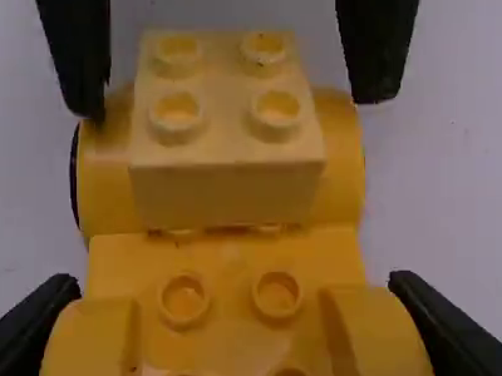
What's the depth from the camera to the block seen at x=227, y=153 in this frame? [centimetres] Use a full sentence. The range from the camera to the block seen at x=227, y=153 is 8.0 centimeters.
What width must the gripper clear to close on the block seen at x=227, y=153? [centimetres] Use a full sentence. From the image, the width of the block seen at x=227, y=153 is estimated at 3.2 centimeters.
